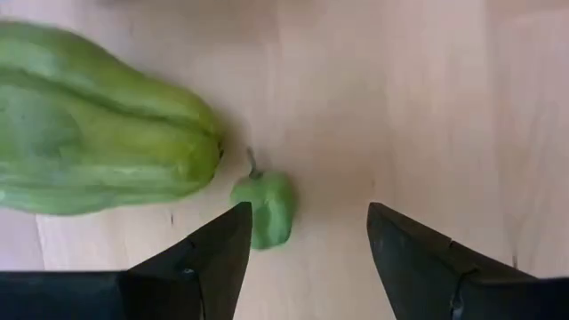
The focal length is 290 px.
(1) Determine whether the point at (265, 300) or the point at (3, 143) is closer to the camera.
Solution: the point at (3, 143)
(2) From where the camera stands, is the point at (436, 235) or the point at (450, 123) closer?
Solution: the point at (436, 235)
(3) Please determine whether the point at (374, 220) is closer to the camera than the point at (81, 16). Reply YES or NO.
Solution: YES
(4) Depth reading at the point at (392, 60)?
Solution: 13.1 centimeters
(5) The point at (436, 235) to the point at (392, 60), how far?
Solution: 8.6 centimeters
